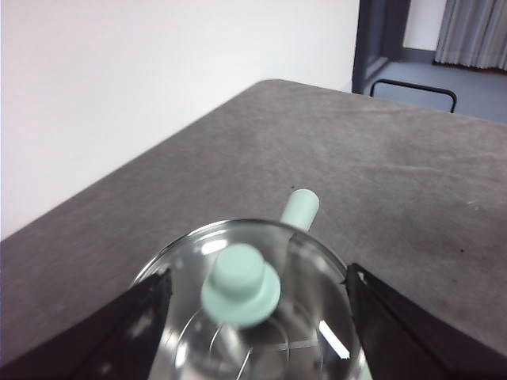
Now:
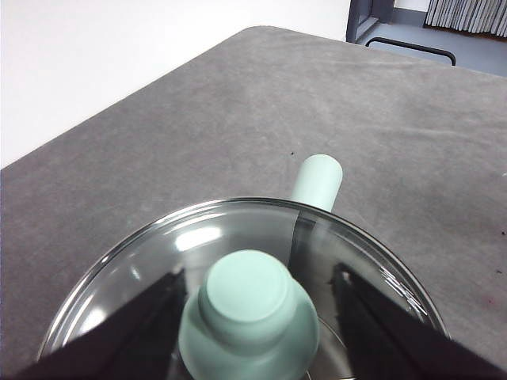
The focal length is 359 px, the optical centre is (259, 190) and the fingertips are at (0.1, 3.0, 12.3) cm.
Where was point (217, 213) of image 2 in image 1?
[227, 230]
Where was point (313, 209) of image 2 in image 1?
[290, 227]
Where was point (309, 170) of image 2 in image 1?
[293, 200]
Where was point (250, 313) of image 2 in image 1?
[236, 275]
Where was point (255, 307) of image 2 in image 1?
[240, 272]
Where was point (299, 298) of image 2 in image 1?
[266, 271]
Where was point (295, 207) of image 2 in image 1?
[278, 225]
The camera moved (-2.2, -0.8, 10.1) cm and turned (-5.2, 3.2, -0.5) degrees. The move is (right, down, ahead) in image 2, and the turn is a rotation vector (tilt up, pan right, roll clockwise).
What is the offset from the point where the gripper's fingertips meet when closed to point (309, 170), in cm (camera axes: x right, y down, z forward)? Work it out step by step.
In image 1: (293, 200)
Lens distortion: small
Corrected for the turn = (293, 200) rotated by (5.2, -3.2, 0.5) degrees = (273, 168)
Shift in x = 273 - 309 = -36 px
Pixels from centre = 273 - 259 = 14 px
Depth = (focal length × move right - pixels from centre × move ahead) / shift = (359 × (-2.2) - 14 × 10.1) / (-36) = (-789.8 - 141.4) / (-36) = -931.2 / (-36) = 25.9 cm
Right of the camera = (x - centre x) × depth / focal length = (309 - 259) × 25.9 / 359 = 3.6 cm
Down from the camera = (y - centre y) × depth / focal length = (170 - 190) × 25.9 / 359 = -1.4 cm
Offset = (right, down, depth) - fingertips = (3.6, -1.4, 25.9) - (0.1, 3.0, 12.3) = (3.5, -4.4, 13.6) cm
Is that point where the fingertips would close? no
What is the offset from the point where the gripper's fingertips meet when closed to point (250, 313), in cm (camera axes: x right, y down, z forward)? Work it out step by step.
In image 1: (236, 275)
Lens distortion: small
Corrected for the turn = (236, 275) rotated by (5.2, -3.2, 0.5) degrees = (216, 241)
Shift in y = 241 - 313 = -72 px
Pixels from centre = 241 - 190 = 51 px
Depth = (focal length × move down - pixels from centre × move ahead) / shift = (359 × (-0.8) - 51 × 10.1) / (-72) = (-287.2 - 515.1) / (-72) = -802.3 / (-72) = 11.1 cm
Right of the camera = (x - centre x) × depth / focal length = (250 - 259) × 11.1 / 359 = -0.3 cm
Down from the camera = (y - centre y) × depth / focal length = (313 - 190) × 11.1 / 359 = 3.8 cm
Offset = (right, down, depth) - fingertips = (-0.3, 3.8, 11.1) - (0.1, 3.0, 12.3) = (-0.4, 0.8, -1.2) cm
Is that point where the fingertips would close? yes
